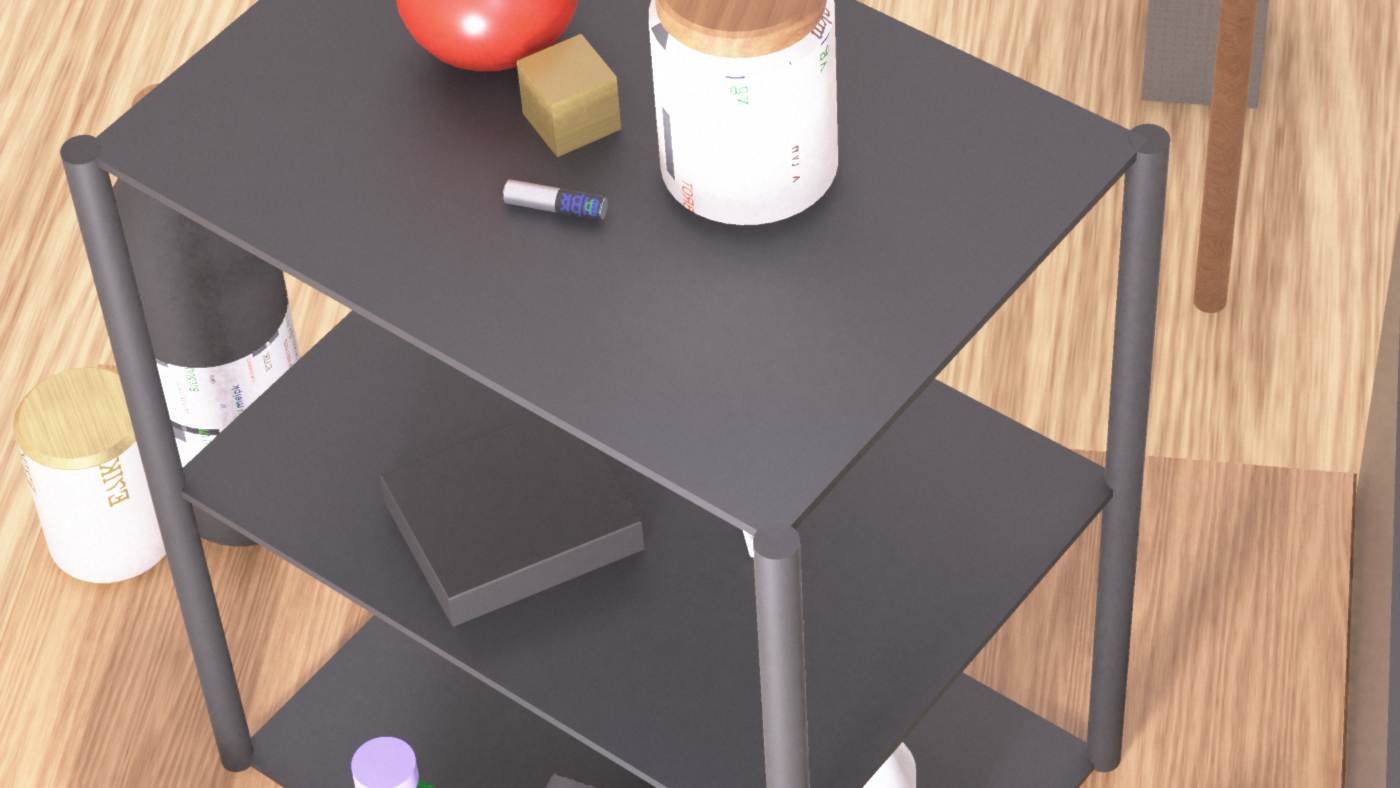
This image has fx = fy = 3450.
Prompt: What's the camera's distance to the can at column 88, row 476?
Response: Approximately 1.88 meters.

Prompt: Tell me the distance between the block at column 569, row 95 and the can at column 88, row 476.
Response: Approximately 0.52 meters.

Prompt: What distance separates the box at column 510, row 516 from the camera?
Response: Approximately 1.65 meters.

Prompt: how far the spot at column 935, row 698 from the box at column 510, row 516
Response: Approximately 0.22 meters.

Prompt: how far apart the spot at column 1137, row 465 and the battery at column 555, row 199
Response: Approximately 0.34 meters.

